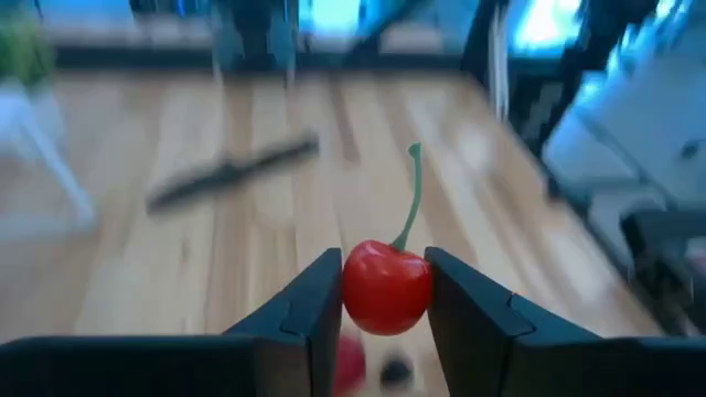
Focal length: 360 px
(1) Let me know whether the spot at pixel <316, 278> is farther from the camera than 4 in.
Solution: nope
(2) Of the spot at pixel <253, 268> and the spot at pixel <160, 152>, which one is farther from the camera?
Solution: the spot at pixel <160, 152>
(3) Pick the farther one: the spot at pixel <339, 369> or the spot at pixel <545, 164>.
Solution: the spot at pixel <545, 164>
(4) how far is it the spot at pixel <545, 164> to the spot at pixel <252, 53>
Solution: 17.6 in
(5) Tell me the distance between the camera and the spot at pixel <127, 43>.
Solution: 22.0 in
